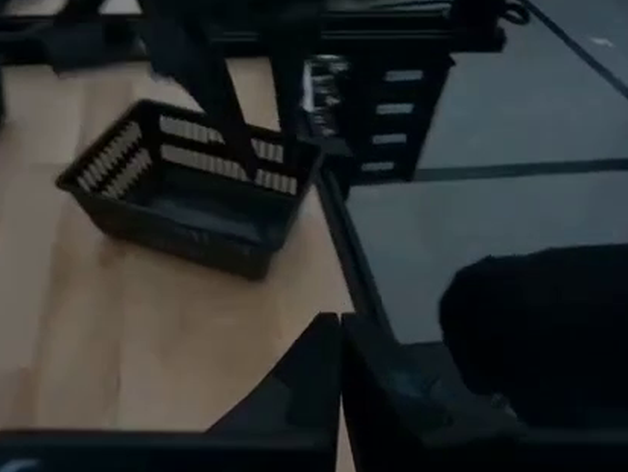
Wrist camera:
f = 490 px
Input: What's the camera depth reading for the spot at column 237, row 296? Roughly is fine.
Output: 34 centimeters
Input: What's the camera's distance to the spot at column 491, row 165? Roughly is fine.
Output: 197 centimeters
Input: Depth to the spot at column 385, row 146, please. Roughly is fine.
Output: 68 centimeters
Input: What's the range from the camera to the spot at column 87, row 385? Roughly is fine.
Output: 28 centimeters
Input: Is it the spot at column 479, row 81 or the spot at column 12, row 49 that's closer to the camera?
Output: the spot at column 12, row 49
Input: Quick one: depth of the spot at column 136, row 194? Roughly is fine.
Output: 39 centimeters
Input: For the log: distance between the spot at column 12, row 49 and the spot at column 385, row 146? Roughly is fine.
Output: 45 centimeters
